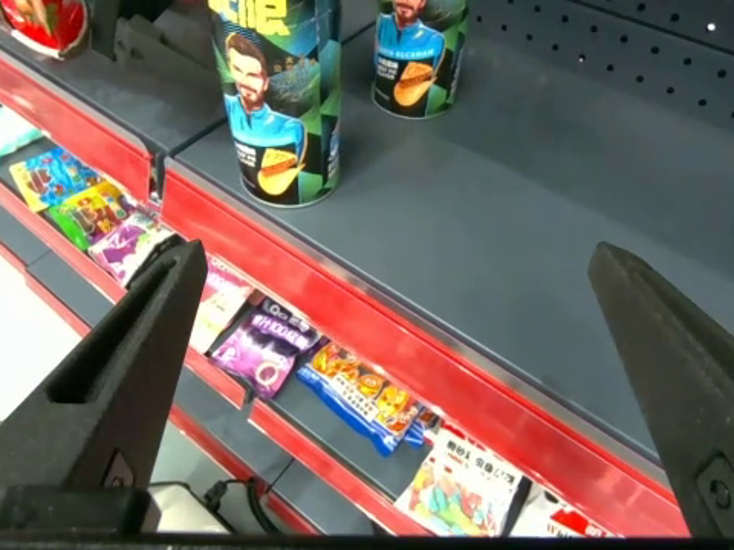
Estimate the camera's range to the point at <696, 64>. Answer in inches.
15.1
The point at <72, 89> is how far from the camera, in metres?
0.389
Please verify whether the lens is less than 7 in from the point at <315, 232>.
No
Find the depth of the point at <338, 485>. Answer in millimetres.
641
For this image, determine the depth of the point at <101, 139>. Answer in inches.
14.6
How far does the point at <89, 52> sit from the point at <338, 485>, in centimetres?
54.6
